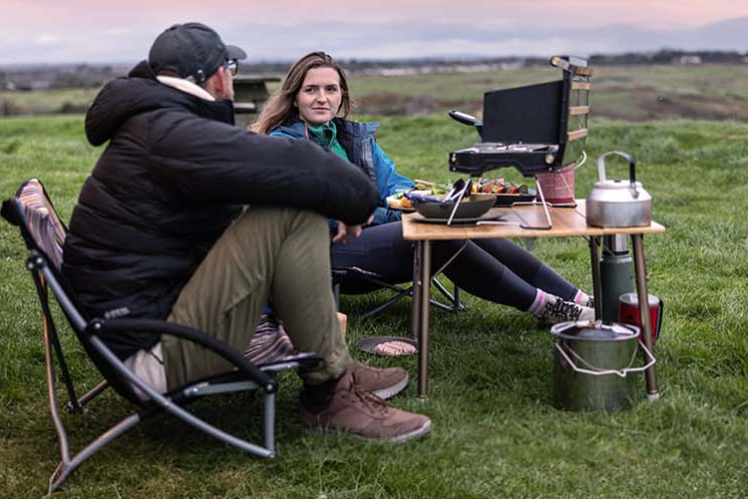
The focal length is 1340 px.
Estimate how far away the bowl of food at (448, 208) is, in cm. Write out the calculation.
Edges: (413, 207), (496, 201)
Real span ~ 29.7 cm
Apparent span = sqrt((496 - 413)**2 + (207 - 201)**2) = 83 px
Distance from the camera = focal length * real span / apparent span = 1340 * 29.7 / 83 = 479.5 cm
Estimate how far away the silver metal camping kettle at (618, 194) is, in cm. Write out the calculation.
Edges: (618, 151), (618, 228)
Real span ~ 26.9 cm
Apparent span = 228 - 151 = 77 px
Distance from the camera = focal length * real span / apparent span = 1340 * 26.9 / 77 = 468.1 cm
